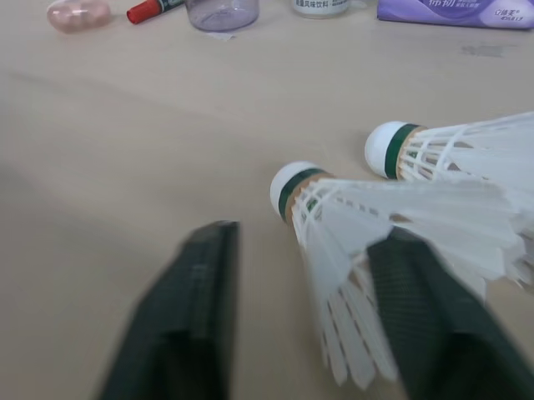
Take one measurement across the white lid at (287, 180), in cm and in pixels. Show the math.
True size ≈ 2.3 cm
Endpoints: (271, 201), (304, 161)
Size in the image = √((304 − 271)² + (201 − 161)²) = 52 px
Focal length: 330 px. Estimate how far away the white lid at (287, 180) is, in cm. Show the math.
Depth = focal length × true size ÷ size in the image = 330 × 2.3 ÷ 52 = 14.6 cm
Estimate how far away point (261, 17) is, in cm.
34.4
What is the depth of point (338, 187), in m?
0.117
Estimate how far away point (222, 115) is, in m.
0.211
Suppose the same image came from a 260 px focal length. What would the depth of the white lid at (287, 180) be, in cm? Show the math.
Depth = focal length × true size ÷ size in the image = 260 × 2.3 ÷ 52 = 11.5 cm
